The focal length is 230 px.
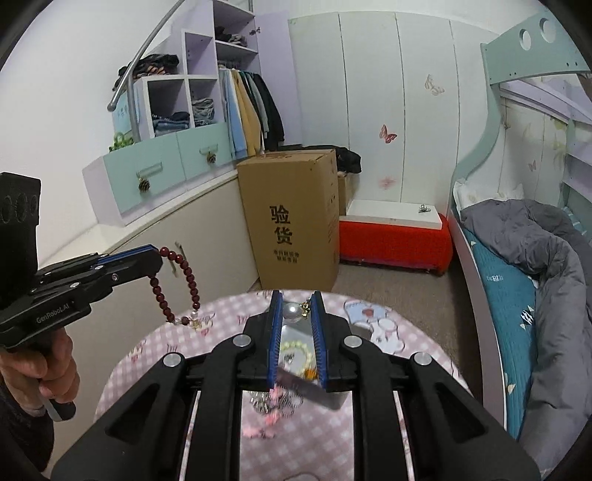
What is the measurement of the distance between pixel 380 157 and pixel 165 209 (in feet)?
4.541

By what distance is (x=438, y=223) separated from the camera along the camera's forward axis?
48.25 inches

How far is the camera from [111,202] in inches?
26.49

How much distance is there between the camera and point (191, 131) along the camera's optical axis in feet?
3.033

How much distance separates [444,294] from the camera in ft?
3.988

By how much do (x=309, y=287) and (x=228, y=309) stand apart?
963 millimetres

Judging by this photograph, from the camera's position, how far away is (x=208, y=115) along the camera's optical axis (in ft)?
3.530

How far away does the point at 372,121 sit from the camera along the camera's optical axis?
4.441 ft

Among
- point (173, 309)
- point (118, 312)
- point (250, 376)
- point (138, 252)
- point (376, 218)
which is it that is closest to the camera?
point (250, 376)

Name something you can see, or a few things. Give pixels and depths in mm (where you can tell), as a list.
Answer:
- round table (155, 348): 321 mm
- dark red bead bracelet (177, 285)
- mirrored tray (296, 333): 338 mm

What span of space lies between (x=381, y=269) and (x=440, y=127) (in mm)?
1091

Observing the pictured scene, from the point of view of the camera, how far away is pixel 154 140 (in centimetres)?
75.3

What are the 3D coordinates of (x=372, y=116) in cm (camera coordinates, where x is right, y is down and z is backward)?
(52.4, -85.2, -133.4)

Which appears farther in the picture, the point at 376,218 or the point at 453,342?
the point at 376,218

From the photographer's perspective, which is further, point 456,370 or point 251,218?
point 251,218

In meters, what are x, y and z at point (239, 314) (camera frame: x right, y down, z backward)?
(-0.101, 0.133, -0.390)

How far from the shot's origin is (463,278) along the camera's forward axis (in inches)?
51.08

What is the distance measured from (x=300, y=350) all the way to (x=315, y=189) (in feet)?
2.649
